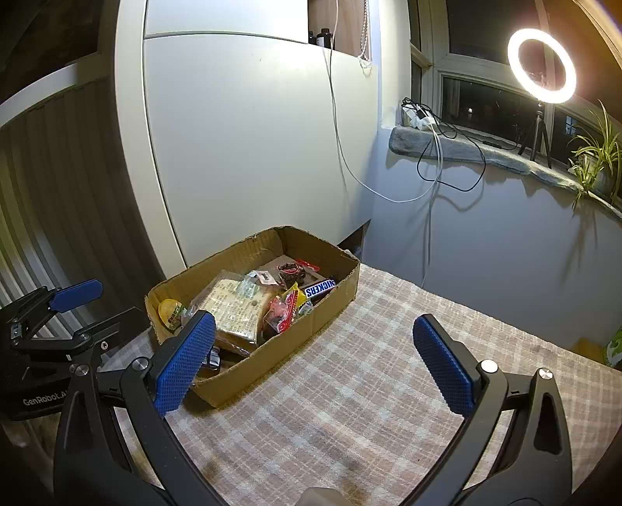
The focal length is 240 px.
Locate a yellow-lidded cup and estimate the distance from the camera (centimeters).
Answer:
[171, 309], 27.8 centimeters

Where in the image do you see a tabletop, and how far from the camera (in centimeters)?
(349, 389), 22.6 centimeters

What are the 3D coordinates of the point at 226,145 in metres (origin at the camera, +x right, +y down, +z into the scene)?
(-0.129, -0.150, 0.321)

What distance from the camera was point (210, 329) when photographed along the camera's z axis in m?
0.096

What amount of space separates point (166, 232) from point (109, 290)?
220mm

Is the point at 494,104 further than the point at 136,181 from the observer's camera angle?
Yes

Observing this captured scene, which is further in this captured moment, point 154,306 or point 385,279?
point 385,279

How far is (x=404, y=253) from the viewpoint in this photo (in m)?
0.799

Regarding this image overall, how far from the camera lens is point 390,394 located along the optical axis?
0.215 meters

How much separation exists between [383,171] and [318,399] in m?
0.682

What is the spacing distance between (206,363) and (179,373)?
0.197m

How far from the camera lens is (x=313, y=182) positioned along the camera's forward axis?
20.39 inches

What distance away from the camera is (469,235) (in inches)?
23.98

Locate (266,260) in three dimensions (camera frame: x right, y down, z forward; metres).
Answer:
(-0.080, 0.026, 0.408)

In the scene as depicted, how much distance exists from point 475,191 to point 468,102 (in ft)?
2.929

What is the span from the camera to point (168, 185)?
10.64 inches

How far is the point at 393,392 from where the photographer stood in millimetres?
216

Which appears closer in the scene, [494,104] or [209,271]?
[209,271]

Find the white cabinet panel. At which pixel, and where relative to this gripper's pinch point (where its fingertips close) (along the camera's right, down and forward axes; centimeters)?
[252, 136], offset (-9.7, -21.3, 22.3)

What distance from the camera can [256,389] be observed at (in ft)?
0.739
